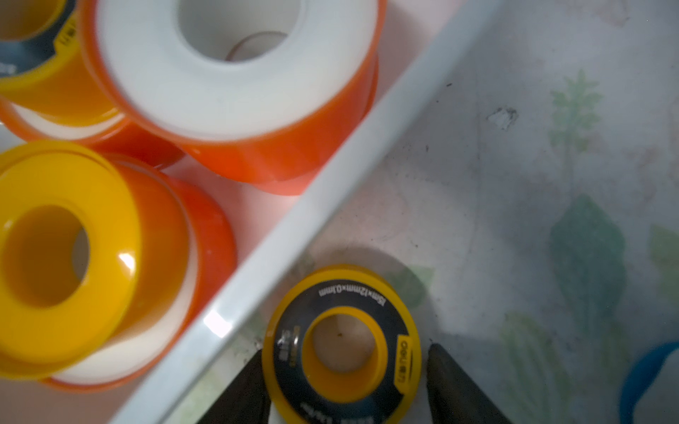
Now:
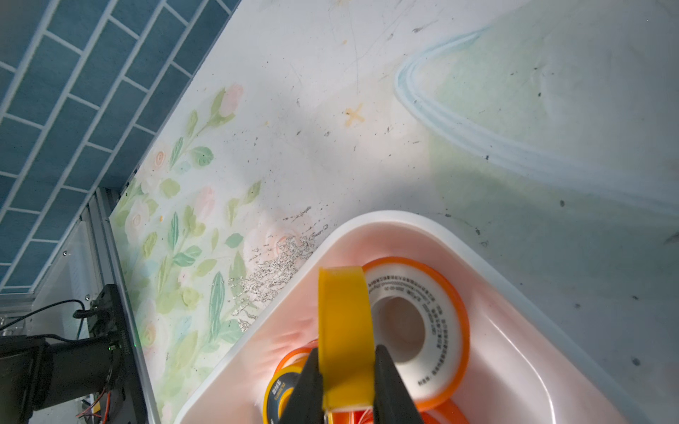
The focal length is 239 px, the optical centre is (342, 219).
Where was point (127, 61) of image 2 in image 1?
out of view
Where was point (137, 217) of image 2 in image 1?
out of view
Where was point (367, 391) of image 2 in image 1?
moved
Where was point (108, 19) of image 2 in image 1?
out of view
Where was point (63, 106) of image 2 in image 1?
out of view
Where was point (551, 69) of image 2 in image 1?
out of view
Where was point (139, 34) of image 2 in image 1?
out of view
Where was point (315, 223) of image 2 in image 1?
out of view
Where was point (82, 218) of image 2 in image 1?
out of view
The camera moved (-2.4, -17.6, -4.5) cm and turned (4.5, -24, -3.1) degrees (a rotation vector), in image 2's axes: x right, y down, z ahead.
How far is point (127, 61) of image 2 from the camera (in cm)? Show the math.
Match in image 1: out of view, so can't triangulate
Depth ≈ 38.6 cm
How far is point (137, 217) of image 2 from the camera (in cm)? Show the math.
Match in image 1: out of view, so can't triangulate
Depth ≈ 37.8 cm
